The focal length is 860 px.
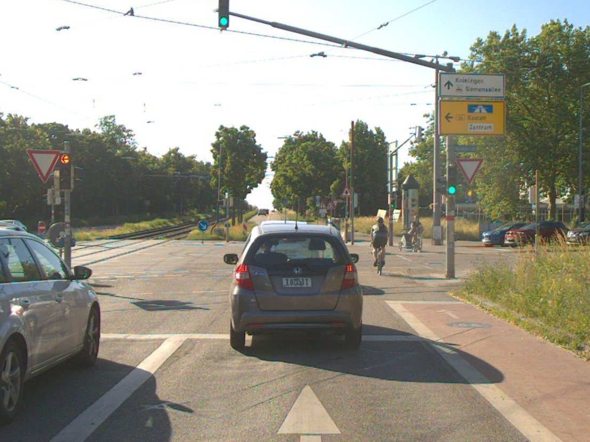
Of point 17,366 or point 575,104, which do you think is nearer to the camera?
point 17,366

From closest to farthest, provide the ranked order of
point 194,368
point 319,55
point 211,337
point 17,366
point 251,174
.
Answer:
point 17,366
point 194,368
point 211,337
point 319,55
point 251,174

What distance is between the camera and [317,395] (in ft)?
26.0

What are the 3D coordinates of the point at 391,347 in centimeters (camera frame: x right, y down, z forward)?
(124, 155, 1101)

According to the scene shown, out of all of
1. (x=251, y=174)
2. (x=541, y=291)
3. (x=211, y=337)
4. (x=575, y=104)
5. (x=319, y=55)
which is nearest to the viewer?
(x=211, y=337)

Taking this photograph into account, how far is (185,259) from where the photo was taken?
114 feet

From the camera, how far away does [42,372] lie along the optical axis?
752 centimetres

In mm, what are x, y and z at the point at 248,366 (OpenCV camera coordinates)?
(-508, 1532, 9479)

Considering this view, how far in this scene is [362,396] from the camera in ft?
25.6

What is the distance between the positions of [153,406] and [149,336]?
4.74m

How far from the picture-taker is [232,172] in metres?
75.2

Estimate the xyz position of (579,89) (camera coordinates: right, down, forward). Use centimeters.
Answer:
(2328, -1027, 6930)

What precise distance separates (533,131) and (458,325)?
60.6m

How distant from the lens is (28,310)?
283 inches

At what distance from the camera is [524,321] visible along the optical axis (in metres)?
13.6

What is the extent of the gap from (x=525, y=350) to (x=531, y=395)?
2.96 m

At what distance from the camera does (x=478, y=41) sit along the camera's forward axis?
234ft

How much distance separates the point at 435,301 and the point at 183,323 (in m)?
5.84

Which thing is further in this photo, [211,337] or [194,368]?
[211,337]

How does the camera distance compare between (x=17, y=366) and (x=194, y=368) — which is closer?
(x=17, y=366)

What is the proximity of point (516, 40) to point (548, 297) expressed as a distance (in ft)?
202

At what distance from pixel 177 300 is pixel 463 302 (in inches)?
230

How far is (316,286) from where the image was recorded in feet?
33.4
